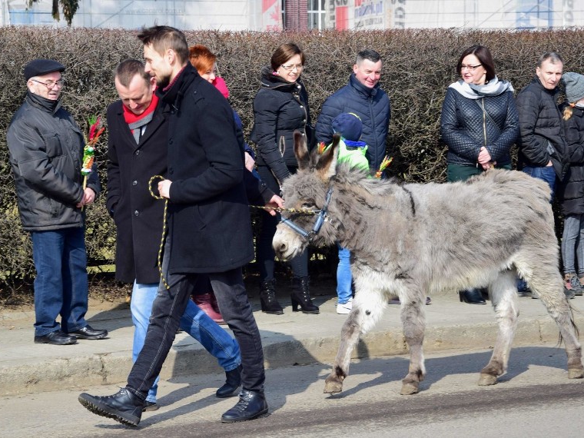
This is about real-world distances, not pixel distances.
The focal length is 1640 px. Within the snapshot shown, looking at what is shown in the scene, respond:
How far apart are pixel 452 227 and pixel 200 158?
246 centimetres

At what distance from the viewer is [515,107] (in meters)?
17.1

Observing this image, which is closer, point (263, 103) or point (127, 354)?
point (127, 354)

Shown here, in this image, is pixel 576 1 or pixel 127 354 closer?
pixel 127 354

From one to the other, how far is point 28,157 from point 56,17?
27.2m

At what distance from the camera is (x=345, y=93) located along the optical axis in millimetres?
16060

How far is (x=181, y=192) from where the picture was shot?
9.85m

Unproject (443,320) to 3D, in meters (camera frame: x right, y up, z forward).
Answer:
(1.45, -0.96, 15.65)

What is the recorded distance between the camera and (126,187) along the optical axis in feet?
35.8

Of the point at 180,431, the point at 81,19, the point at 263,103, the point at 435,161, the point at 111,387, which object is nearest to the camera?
the point at 180,431

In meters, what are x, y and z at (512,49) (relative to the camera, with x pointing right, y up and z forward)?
(2.60, 1.99, 19.32)

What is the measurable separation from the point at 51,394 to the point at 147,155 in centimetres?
259

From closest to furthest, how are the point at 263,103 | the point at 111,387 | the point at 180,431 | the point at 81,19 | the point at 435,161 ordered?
the point at 180,431 < the point at 111,387 < the point at 263,103 < the point at 435,161 < the point at 81,19

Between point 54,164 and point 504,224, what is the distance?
3996 millimetres

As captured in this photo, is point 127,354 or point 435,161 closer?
point 127,354

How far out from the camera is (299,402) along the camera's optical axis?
1142cm

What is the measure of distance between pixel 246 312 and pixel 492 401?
2012 millimetres

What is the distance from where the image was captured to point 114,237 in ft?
55.3

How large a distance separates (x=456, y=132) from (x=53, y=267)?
4.82 metres

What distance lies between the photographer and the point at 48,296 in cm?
1386

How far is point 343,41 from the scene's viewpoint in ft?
60.4

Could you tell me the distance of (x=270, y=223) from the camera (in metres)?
16.2

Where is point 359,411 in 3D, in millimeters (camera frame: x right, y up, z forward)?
(448, -1281, 10939)
